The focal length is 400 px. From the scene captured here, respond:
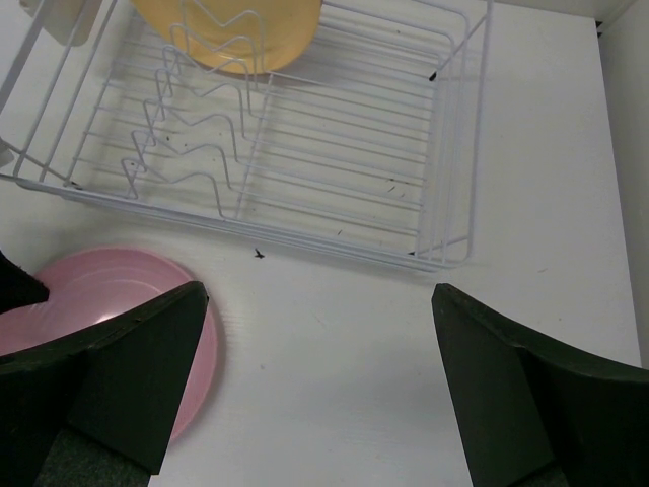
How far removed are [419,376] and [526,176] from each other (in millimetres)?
276

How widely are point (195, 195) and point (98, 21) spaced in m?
0.241

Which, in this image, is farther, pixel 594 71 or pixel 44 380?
pixel 594 71

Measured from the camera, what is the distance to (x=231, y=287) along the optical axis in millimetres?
407

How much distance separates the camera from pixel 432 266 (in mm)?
411

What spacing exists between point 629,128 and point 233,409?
598mm

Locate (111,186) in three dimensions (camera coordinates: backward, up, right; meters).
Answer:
(-0.416, 0.057, -0.234)

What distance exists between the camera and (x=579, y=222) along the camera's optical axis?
1.574 ft

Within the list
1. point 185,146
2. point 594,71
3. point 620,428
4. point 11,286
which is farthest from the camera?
point 594,71

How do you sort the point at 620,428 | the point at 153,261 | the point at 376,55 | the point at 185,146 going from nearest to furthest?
the point at 620,428 < the point at 153,261 < the point at 185,146 < the point at 376,55

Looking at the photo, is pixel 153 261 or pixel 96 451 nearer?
pixel 96 451

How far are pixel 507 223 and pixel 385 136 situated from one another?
0.579 feet

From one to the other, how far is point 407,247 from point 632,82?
39.7 centimetres

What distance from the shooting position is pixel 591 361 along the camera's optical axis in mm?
76

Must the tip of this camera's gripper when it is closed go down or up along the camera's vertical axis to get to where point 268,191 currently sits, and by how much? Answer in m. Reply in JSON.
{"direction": "up", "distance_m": 0.073}

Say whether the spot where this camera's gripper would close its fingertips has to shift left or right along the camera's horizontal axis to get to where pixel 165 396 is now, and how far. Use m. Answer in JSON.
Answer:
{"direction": "left", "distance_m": 0.044}

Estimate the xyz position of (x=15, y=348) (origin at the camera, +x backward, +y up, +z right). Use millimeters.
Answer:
(-365, -100, -295)

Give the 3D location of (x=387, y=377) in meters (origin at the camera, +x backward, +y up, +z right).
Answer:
(-0.405, -0.140, 0.055)

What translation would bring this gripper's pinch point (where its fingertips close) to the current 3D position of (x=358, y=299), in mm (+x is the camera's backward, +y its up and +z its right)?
(-272, -43, 32)

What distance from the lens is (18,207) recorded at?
399mm

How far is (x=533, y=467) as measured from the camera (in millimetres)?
73

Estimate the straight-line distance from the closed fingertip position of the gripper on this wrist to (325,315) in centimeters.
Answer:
27.0

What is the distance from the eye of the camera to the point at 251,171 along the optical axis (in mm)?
440

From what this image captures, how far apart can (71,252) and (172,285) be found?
107 millimetres

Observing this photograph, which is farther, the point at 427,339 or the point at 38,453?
the point at 427,339

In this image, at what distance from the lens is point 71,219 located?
0.403 meters

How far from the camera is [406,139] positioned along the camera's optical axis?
475 mm
